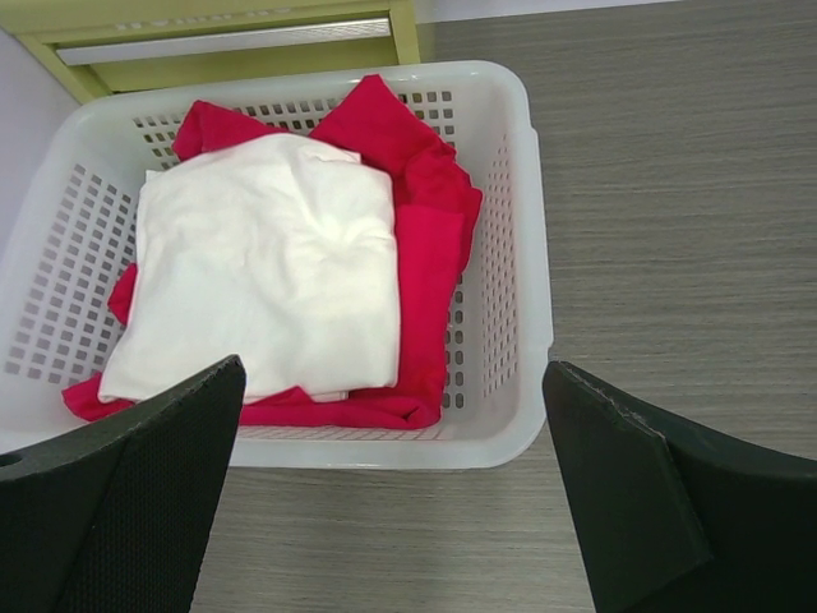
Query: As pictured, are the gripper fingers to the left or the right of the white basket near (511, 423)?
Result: left
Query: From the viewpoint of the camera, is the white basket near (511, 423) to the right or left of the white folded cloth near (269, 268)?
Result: right
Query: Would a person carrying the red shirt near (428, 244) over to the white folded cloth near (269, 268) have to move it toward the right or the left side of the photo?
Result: left
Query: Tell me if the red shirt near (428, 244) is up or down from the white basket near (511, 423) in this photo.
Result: up
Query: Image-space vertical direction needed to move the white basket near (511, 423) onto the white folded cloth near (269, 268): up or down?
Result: up
